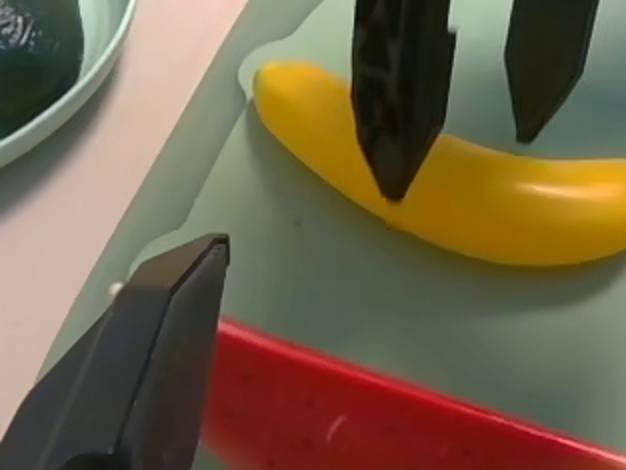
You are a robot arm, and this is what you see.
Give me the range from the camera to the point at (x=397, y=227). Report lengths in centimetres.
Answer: Around 25.3 cm.
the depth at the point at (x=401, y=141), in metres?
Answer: The camera is 0.225 m from the point at (x=401, y=141).
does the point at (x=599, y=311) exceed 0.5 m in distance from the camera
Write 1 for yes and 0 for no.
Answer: 0
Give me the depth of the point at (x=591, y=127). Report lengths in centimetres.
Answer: Estimated at 28.6 cm.
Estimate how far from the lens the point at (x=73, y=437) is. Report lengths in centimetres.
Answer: The depth is 8.3 cm.
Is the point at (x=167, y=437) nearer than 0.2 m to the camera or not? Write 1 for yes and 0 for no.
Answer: 1
